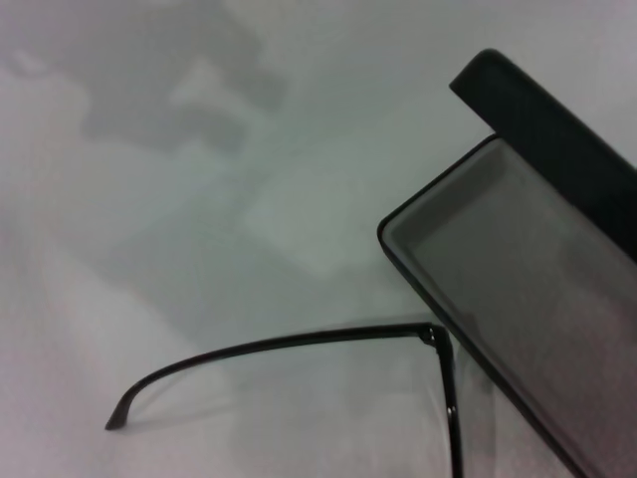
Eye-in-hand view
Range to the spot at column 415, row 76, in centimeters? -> 26
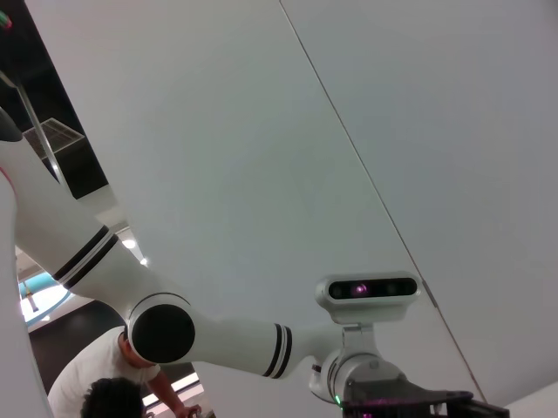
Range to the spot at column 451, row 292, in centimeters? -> 84
